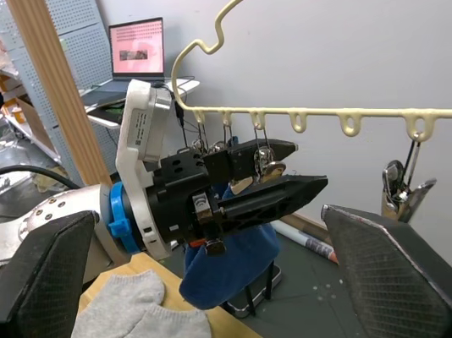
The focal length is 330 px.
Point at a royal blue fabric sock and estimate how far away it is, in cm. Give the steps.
Location: (213, 279)
Edge pixels: (181, 283), (277, 253)
Apparent span = sqrt((277 - 181)**2 + (283 - 253)**2) = 101 px
Physical span ~ 9.8 cm
Depth = focal length * physical span / apparent span = 330 * 9.8 / 101 = 32.0 cm
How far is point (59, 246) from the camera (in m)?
0.078
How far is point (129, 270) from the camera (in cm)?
48.3
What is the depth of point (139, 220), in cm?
20.0
